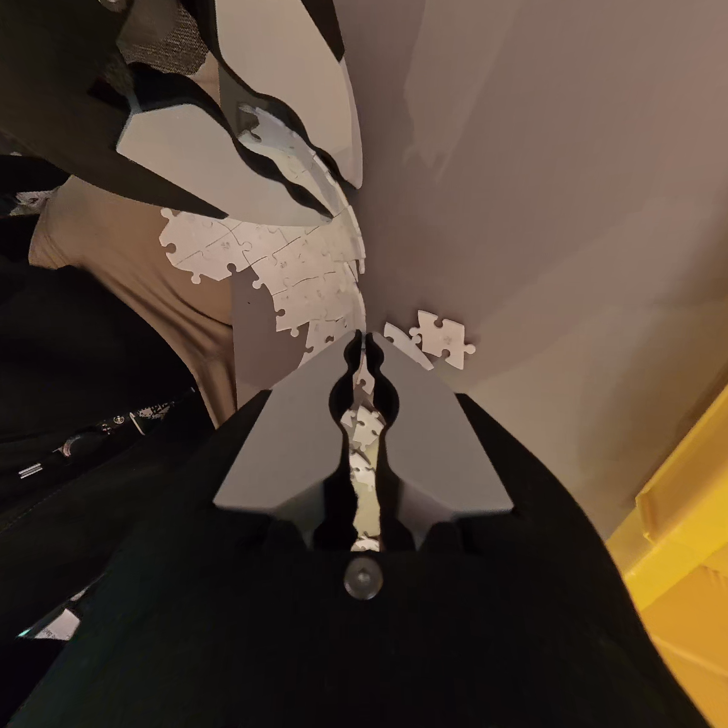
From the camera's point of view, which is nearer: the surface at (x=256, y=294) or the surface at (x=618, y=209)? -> the surface at (x=618, y=209)
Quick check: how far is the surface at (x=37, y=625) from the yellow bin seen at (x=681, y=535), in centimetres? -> 55.3 cm
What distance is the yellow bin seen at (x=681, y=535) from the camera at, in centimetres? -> 12.1 cm
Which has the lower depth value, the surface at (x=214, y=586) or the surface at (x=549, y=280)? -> the surface at (x=214, y=586)
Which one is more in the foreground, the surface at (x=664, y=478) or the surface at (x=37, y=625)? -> the surface at (x=664, y=478)
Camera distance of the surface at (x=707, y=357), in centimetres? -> 13.4 cm
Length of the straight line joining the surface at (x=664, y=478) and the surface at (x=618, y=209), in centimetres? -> 11.5 cm
